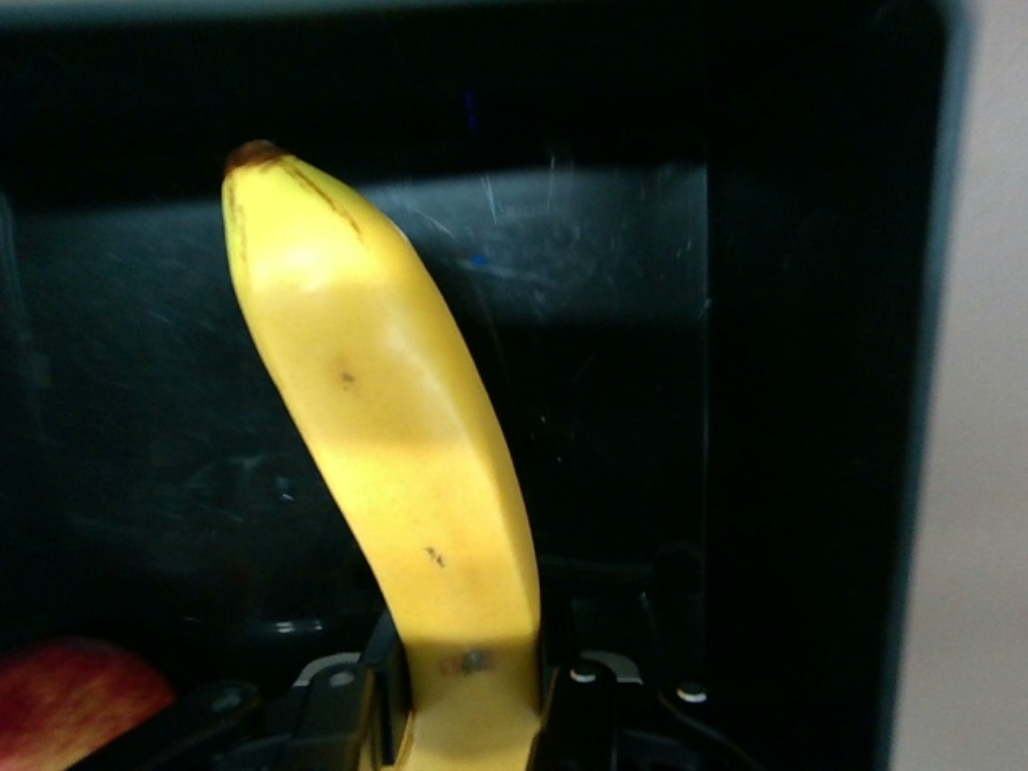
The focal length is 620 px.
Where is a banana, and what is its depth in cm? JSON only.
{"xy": [350, 325], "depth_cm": 10.8}
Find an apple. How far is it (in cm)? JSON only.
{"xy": [73, 691], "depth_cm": 19.7}
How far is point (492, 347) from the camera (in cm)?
20.6
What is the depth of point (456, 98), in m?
0.16
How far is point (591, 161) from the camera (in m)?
0.19
